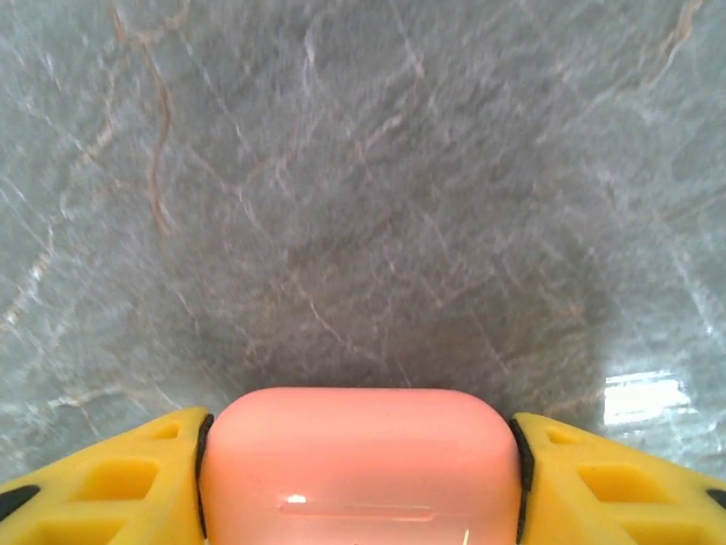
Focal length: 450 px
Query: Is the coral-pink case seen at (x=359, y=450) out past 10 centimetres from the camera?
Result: no
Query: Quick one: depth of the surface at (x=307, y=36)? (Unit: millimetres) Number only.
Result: 81
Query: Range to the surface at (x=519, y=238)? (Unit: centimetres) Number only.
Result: 8.4
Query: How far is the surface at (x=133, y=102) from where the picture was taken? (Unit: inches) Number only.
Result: 3.6
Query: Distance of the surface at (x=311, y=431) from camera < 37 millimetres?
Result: no
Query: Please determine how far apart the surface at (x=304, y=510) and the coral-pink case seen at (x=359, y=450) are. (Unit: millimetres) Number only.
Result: 15
